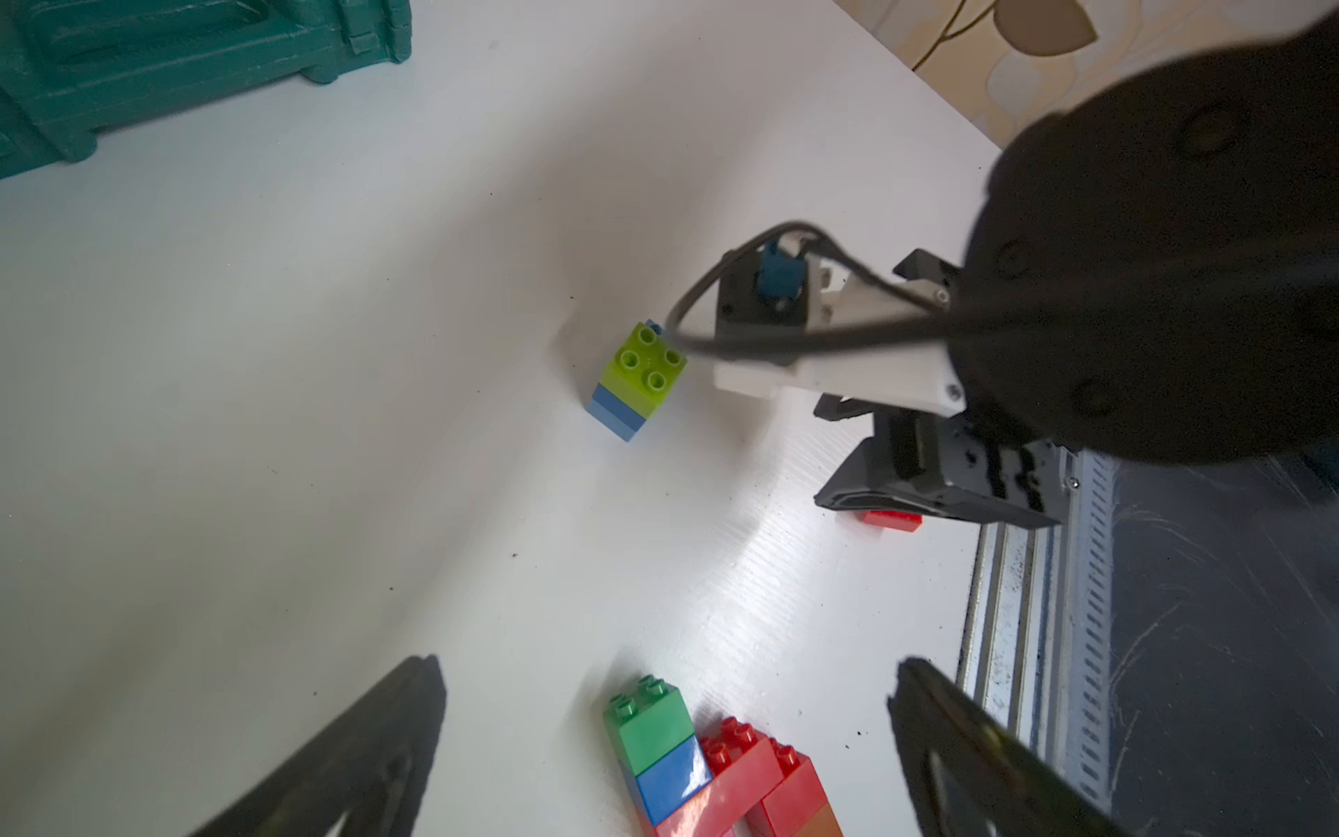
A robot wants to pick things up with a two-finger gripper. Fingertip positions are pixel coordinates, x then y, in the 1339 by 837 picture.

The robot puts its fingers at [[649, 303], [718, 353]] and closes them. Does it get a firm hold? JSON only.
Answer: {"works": true}

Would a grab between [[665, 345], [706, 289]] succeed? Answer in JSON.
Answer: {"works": false, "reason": "blocked"}

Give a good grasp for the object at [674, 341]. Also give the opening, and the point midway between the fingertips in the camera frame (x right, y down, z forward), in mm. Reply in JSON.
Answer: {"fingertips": [[643, 280], [726, 357]], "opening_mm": 46, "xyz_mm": [8, -39, 197]}

